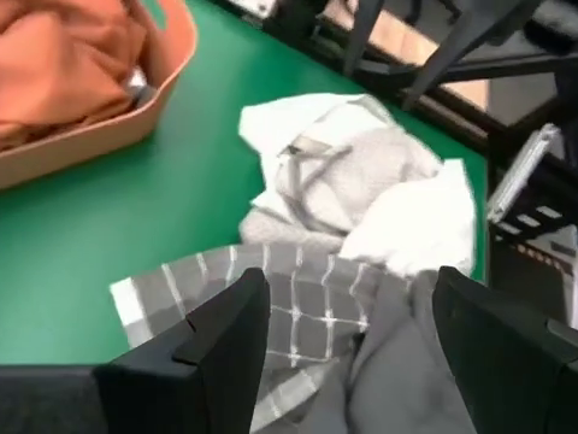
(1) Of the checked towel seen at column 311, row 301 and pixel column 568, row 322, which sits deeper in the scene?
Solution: It's pixel column 568, row 322.
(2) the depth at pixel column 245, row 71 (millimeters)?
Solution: About 473 mm.
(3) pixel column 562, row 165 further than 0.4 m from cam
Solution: Yes
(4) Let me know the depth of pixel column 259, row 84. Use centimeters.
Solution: Approximately 47.4 cm.
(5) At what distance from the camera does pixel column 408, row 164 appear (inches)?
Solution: 16.5 in.
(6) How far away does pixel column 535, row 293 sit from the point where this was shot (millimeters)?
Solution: I'd estimate 1668 mm.
